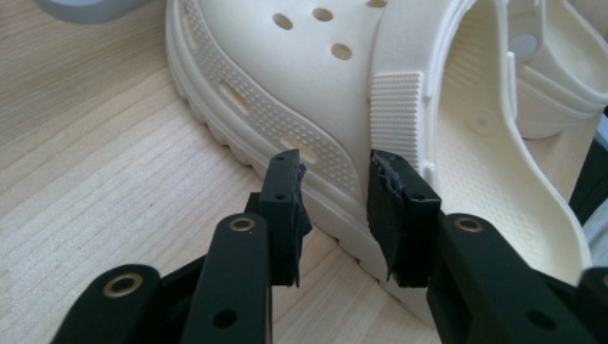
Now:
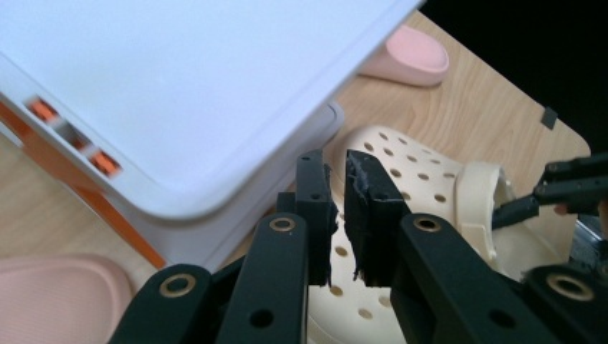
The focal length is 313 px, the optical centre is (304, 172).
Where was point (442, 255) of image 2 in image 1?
on the gripper
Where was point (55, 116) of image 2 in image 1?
out of view
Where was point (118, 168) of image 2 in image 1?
out of view
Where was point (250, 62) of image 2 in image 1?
out of view
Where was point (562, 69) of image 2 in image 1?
out of view
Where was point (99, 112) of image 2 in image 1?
out of view
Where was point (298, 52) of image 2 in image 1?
out of view
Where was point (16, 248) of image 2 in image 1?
out of view
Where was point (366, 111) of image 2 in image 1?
out of view
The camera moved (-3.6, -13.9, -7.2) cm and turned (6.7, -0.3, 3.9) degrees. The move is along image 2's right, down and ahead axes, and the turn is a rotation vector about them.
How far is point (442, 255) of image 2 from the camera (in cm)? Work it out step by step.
Same point in image 1: it moves with the camera, so can't triangulate
Depth by eye: about 6.1 cm
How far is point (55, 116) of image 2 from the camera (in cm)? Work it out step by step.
Same point in image 1: out of view, so can't triangulate
Depth by eye: about 9.7 cm
